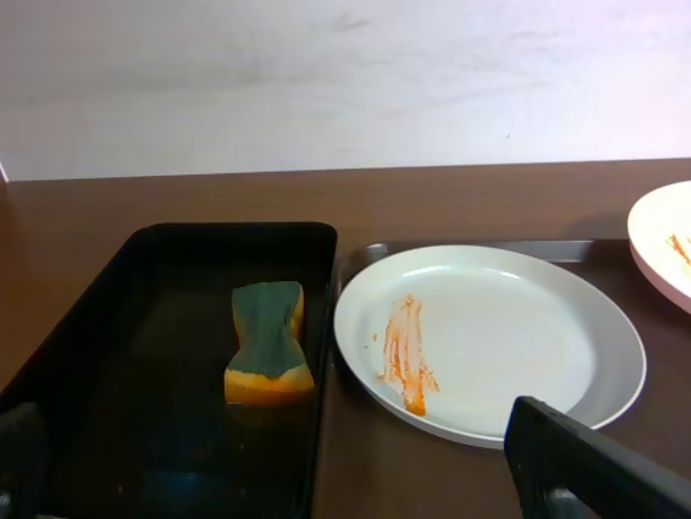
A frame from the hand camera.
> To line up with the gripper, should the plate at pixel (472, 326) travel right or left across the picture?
left
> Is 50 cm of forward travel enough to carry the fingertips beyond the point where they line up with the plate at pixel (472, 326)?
yep
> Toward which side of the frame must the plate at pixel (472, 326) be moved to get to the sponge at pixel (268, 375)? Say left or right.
left
